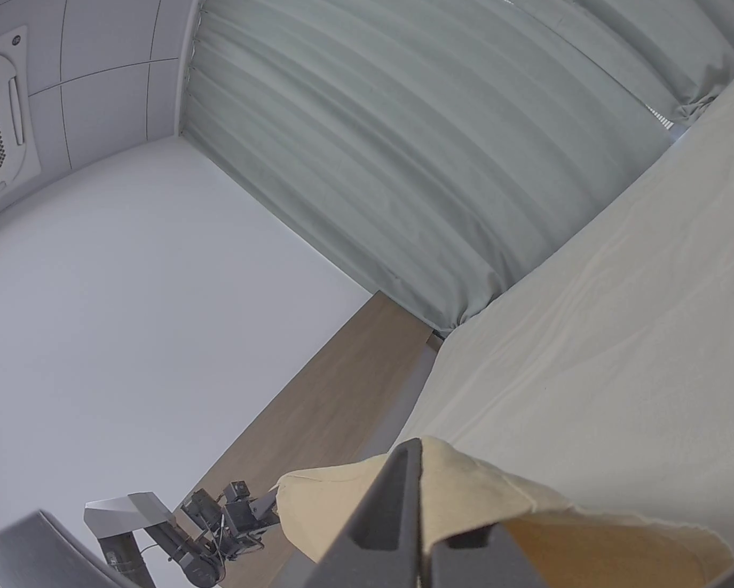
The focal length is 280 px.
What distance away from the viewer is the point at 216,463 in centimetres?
85.5

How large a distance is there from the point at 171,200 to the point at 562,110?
2.059 metres

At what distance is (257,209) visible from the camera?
1.728 metres

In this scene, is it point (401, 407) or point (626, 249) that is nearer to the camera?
point (626, 249)

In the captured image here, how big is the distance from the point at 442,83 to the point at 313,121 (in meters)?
0.666

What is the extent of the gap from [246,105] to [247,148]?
25.7 cm

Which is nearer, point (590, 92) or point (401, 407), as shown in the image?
point (590, 92)

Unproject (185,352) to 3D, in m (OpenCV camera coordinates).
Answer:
(-0.795, 0.245, 1.108)

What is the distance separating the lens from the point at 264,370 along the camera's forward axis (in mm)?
1183

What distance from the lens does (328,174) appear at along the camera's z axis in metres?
1.380

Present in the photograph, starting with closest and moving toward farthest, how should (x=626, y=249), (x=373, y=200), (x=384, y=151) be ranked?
(x=626, y=249) < (x=384, y=151) < (x=373, y=200)

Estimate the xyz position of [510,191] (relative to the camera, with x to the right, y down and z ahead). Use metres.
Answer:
(0.552, -0.412, 0.954)

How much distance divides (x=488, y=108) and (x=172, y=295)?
1578 mm

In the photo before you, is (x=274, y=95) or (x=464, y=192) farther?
(x=274, y=95)

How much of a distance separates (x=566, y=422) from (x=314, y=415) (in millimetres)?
934

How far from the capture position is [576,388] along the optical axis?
0.394 metres

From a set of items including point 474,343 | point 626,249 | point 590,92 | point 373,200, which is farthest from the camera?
point 373,200

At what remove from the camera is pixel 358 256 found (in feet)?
5.091

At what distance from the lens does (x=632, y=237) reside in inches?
19.31

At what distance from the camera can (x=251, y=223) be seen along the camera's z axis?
1.656 m

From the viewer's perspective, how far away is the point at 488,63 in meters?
0.733

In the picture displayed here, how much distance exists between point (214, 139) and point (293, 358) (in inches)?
61.93

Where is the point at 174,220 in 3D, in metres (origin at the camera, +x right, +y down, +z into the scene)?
(-1.143, -0.421, 1.474)
